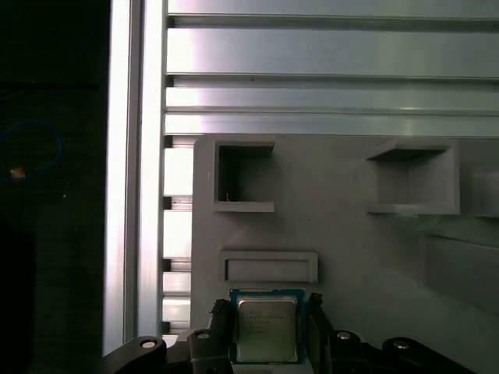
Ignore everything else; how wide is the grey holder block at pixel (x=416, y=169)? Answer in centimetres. 4.7 cm
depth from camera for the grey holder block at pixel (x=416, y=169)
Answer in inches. 7.2 in
